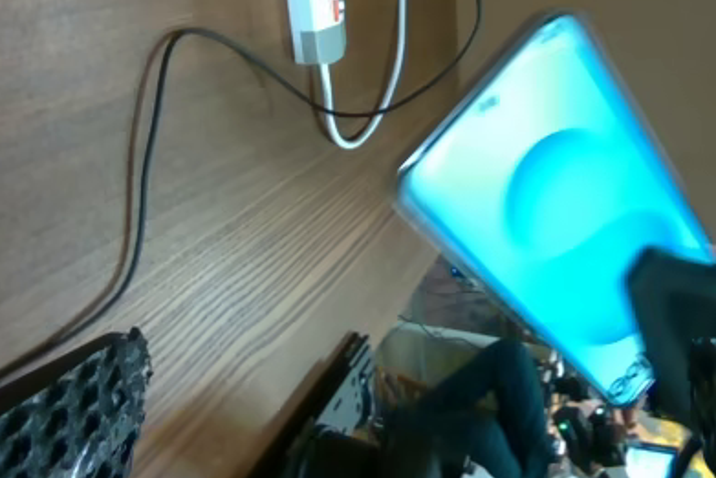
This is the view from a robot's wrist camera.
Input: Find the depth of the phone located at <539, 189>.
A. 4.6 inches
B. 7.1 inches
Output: B
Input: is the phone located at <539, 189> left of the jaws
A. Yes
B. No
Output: B
